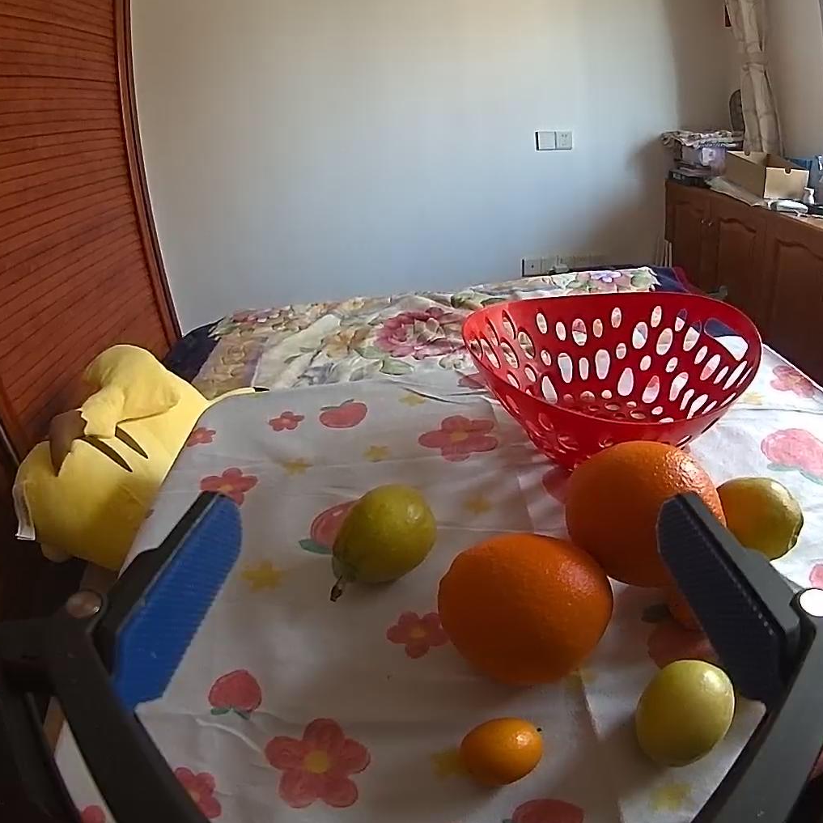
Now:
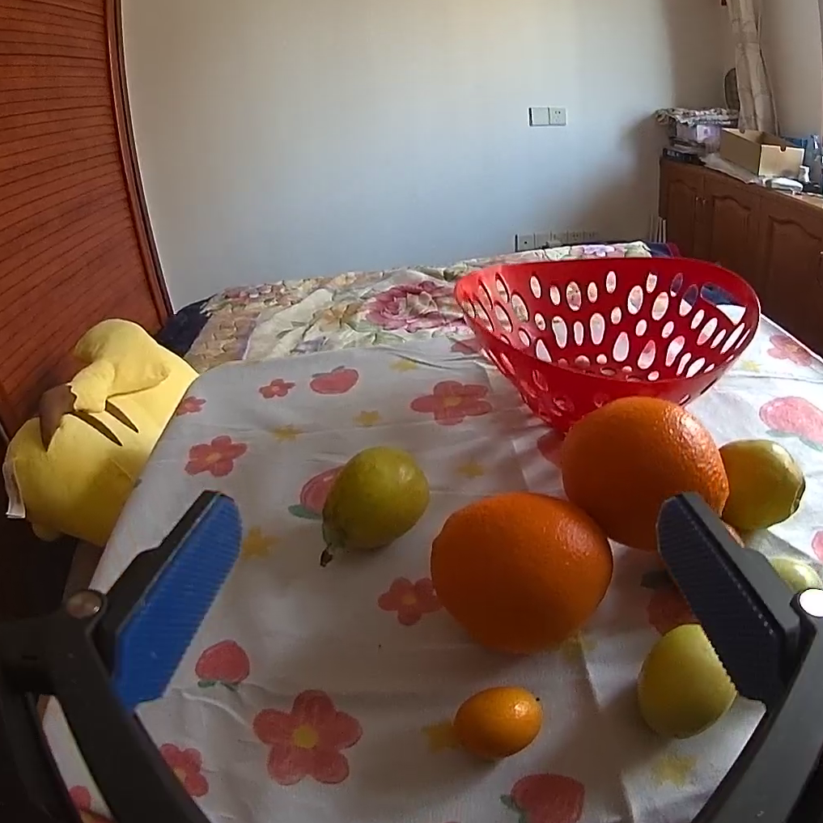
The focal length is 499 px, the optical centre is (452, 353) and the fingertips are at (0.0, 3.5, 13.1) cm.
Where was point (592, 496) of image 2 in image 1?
[594, 536]
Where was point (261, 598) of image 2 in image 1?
[273, 628]
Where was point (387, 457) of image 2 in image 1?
[396, 496]
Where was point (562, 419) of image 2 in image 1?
[567, 457]
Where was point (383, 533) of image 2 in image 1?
[392, 569]
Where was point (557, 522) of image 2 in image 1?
[560, 563]
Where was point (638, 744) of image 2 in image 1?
[636, 773]
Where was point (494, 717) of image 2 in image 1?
[497, 746]
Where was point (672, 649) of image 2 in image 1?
[670, 682]
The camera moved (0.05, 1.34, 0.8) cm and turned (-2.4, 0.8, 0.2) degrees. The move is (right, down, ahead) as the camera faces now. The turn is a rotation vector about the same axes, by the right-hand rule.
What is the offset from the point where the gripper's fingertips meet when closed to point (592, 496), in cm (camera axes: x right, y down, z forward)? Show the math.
Same point in image 1: (594, 536)
Lens distortion: too large to triangulate
Estimated depth ≈ 23.2 cm
Right of the camera ≈ 6.9 cm
Down from the camera ≈ 7.0 cm
From the fingertips = (right, down, depth) - fingertips = (6.9, 7.0, 23.2) - (0.0, 3.5, 13.1) = (6.9, 3.5, 10.1) cm
Would closing now pinch that exact spot? no
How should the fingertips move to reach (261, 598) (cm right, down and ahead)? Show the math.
Same point in image 1: (273, 628)
Lens distortion: too large to triangulate
Estimated depth ≈ 25.9 cm
Right of the camera ≈ -11.5 cm
Down from the camera ≈ 14.8 cm
From the fingertips = (right, down, depth) - fingertips = (-11.5, 14.8, 25.9) - (0.0, 3.5, 13.1) = (-11.5, 11.3, 12.8) cm
Would closing now pinch that exact spot? no
